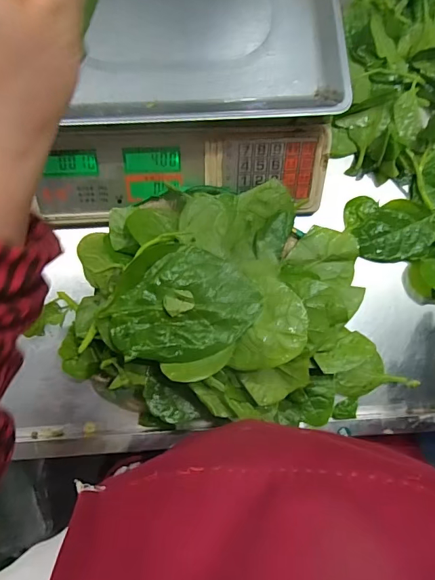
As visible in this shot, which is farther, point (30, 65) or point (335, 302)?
point (335, 302)

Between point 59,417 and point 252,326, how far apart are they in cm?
24.0

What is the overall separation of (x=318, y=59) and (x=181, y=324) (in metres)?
0.29

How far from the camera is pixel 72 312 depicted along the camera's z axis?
44.5 centimetres

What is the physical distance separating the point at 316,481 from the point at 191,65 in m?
0.38

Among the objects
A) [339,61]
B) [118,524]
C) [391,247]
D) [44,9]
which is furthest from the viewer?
[391,247]

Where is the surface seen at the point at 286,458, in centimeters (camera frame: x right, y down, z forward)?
(4.0, 9.7, 23.9)

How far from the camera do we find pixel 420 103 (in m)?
0.51

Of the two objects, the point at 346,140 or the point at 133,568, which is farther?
the point at 346,140

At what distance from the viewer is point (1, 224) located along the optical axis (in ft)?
0.66

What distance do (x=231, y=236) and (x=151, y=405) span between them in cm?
18.4

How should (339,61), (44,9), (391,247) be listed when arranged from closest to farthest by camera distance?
(44,9)
(339,61)
(391,247)

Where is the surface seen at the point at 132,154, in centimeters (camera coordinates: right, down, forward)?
(-8.6, -13.8, 42.2)

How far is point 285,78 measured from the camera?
41.3 centimetres

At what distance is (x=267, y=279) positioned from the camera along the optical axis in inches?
15.97

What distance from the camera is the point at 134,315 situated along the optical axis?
0.39m

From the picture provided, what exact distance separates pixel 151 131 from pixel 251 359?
0.24 meters

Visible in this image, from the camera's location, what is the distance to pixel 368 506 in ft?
0.67

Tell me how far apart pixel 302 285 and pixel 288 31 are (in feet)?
0.84

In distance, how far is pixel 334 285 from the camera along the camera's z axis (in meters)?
0.48

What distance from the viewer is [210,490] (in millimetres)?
215

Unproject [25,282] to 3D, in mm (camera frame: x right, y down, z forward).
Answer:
(-100, -4, 217)

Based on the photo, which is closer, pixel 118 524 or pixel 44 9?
pixel 44 9
